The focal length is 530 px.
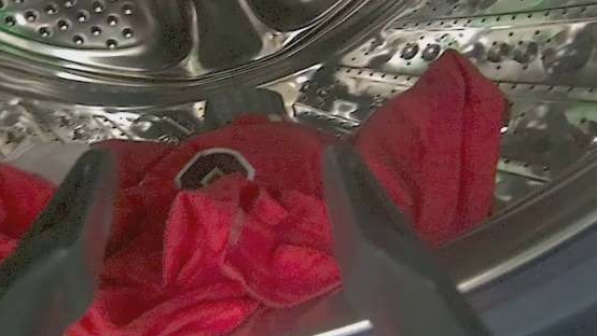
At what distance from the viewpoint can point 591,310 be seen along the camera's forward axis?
0.484ft

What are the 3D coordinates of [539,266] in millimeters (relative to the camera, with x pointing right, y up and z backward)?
(68, -28, -162)

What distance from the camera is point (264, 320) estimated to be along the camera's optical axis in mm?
194

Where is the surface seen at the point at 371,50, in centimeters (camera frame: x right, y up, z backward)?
(5.5, 9.1, -40.9)

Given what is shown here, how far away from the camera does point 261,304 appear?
19.7cm

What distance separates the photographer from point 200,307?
0.185m

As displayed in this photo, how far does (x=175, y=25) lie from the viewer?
0.407 metres

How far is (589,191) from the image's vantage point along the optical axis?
16.6 cm

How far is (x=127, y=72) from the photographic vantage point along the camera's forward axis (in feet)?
1.300

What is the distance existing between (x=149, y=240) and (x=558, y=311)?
134 millimetres

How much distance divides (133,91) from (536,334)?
32.2 cm

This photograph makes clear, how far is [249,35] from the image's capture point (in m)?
0.428
